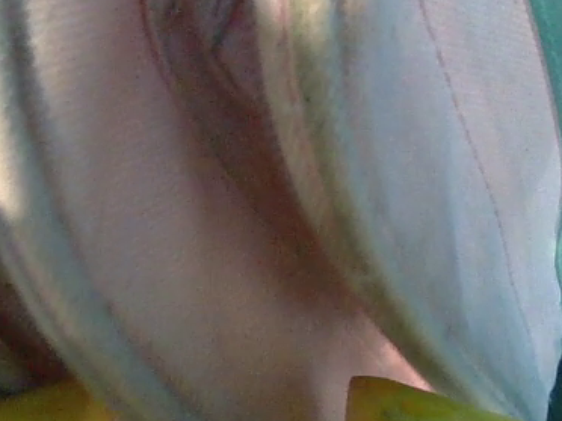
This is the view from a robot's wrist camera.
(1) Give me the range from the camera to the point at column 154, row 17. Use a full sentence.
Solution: The z-distance from the camera to the point at column 154, row 17 is 7.2 centimetres.
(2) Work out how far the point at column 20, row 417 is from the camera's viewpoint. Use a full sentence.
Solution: The range from the camera to the point at column 20, row 417 is 7.2 centimetres.
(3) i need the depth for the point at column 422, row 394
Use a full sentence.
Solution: In camera coordinates, the point at column 422, row 394 has a depth of 8.5 centimetres.
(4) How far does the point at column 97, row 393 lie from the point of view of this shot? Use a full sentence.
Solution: The depth of the point at column 97, row 393 is 7.8 centimetres.
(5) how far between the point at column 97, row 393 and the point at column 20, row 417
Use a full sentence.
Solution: The point at column 20, row 417 lies at a distance from the point at column 97, row 393 of about 1.0 centimetres.
